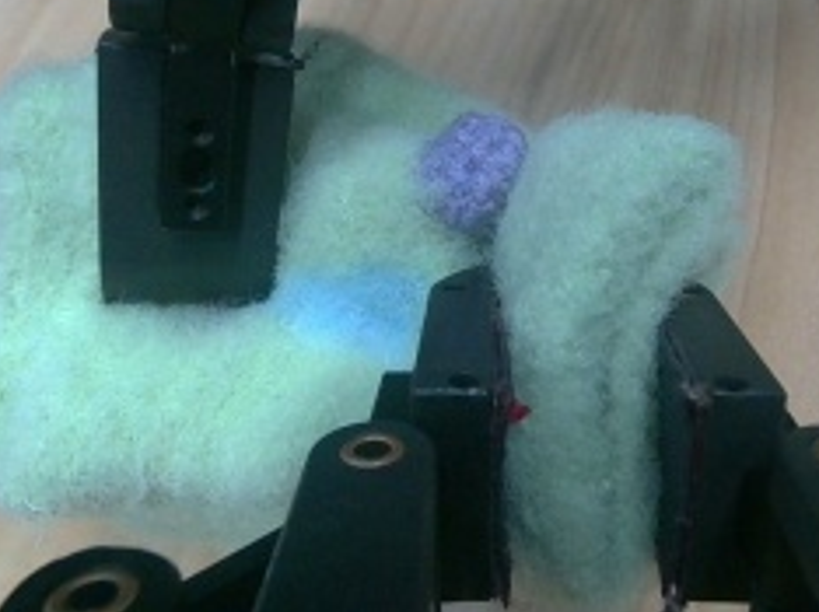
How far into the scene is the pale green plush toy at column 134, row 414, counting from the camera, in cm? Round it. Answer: 9 centimetres
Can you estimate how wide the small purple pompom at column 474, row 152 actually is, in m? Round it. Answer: 0.01 metres
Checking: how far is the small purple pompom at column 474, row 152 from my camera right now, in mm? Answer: 93 millimetres
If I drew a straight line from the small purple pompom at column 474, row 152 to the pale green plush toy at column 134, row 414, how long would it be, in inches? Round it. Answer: 2 inches
